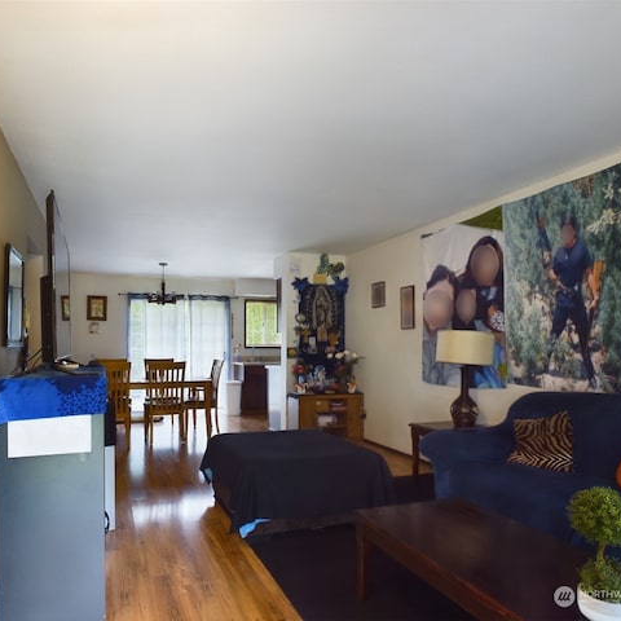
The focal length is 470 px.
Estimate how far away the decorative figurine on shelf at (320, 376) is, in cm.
558.4
